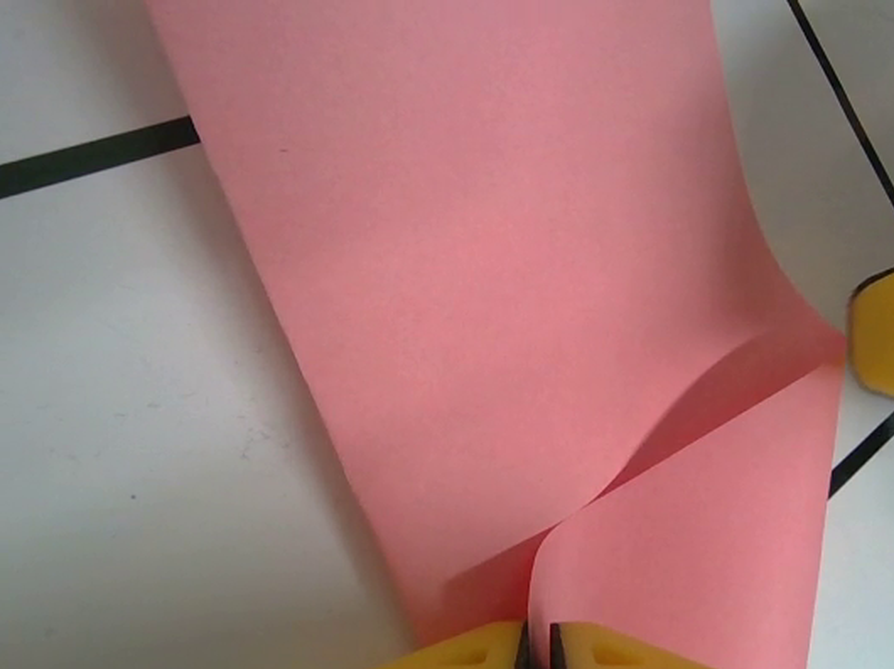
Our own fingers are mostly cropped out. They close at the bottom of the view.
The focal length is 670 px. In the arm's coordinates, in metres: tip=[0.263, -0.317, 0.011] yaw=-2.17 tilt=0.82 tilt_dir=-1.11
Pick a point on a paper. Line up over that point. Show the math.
Paper: at (540, 312)
Where the gripper would land: (529, 648)
Gap right in the image ≈ -0.001 m
Gap up in the image ≈ 0.050 m
Image right, in the arm's axes = (cos(yaw), sin(yaw)) = (cos(-2.17), sin(-2.17)) = (-0.564, -0.826)
Image up, in the arm's axes = (-sin(yaw), cos(yaw)) = (0.826, -0.564)
Move = gap right · image right + gap up · image up = -0.001 · (-0.564, -0.826) + 0.050 · (0.826, -0.564) = (0.042, -0.027) m
Goal = tip + move = (0.263, -0.317) + (0.042, -0.027) = (0.305, -0.344) m
Length of the move = √(0.042² + (-0.027)²) = 0.050 m
Lined up before the move (within 0.02 m)? 0.050 ≥ 0.02, so no
